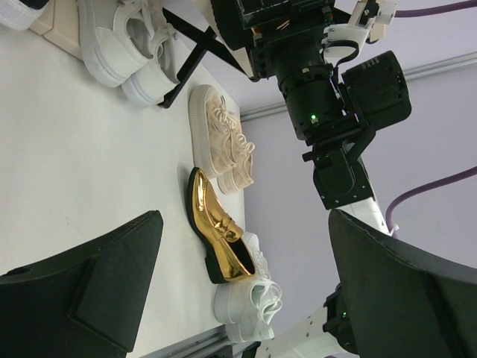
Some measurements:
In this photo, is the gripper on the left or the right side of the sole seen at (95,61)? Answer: Right
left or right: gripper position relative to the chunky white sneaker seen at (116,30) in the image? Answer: Right
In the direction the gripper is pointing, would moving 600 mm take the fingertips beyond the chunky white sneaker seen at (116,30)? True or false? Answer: True
